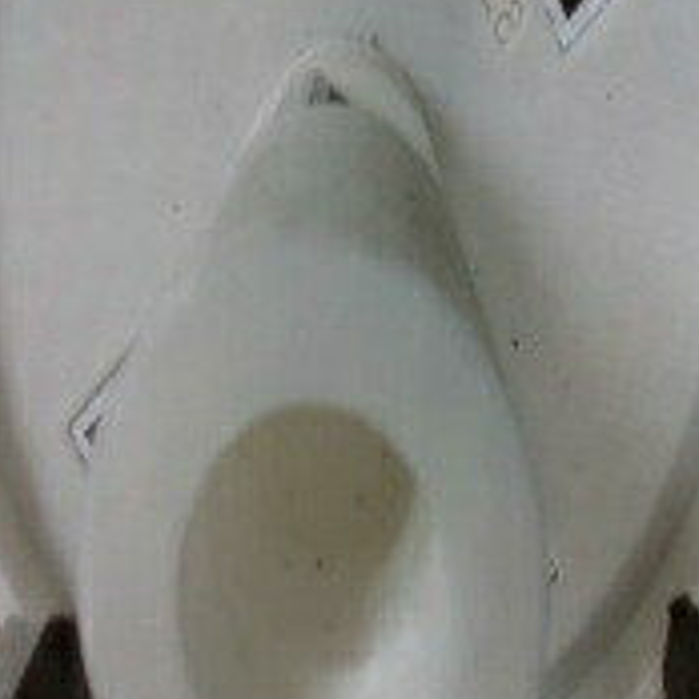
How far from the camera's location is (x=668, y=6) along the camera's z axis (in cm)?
13.7

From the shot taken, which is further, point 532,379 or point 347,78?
point 532,379

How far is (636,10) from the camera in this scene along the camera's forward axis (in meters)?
0.138

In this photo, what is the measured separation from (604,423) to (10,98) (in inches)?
5.80

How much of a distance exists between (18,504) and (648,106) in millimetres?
161

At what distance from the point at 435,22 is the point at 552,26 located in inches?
1.01

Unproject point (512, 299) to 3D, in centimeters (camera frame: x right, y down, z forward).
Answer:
(3.9, -0.7, 15.1)

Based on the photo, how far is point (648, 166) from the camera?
0.473 ft

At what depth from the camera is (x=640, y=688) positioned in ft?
0.519

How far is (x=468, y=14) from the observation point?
13.9 cm

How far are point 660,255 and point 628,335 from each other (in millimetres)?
13

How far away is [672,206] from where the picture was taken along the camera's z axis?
0.477 feet

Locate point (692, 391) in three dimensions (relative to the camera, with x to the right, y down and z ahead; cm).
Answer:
(8.3, 0.6, 15.3)

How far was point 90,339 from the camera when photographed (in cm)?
15.7

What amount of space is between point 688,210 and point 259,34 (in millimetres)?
101

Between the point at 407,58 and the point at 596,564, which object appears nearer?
the point at 407,58

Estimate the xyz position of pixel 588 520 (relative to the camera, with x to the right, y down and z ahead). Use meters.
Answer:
(0.060, 0.024, 0.161)

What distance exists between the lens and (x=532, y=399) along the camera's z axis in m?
0.156

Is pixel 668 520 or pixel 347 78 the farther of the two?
pixel 668 520

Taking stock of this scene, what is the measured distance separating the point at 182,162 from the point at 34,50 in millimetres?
35

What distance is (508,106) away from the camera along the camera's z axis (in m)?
0.143
